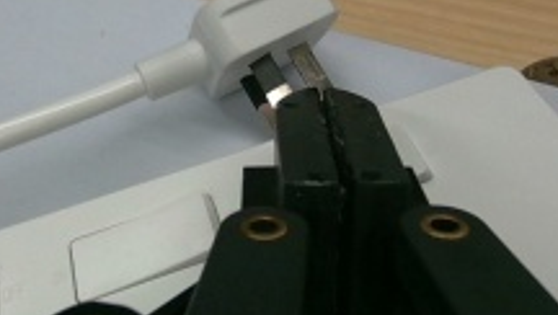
> Determine the distance from the plug seen at (264, 24) to pixel (458, 313). Give it in centimeters.
9.4
> Which is nearer to the camera, would you say: pixel (342, 277) or the strip seen at (525, 179)?
pixel (342, 277)
> How far off is the strip seen at (525, 179) from pixel (512, 277), in centimeters?
6.0
> What's the distance to the plug seen at (264, 24) from the camera position, in centimeters?
13.6
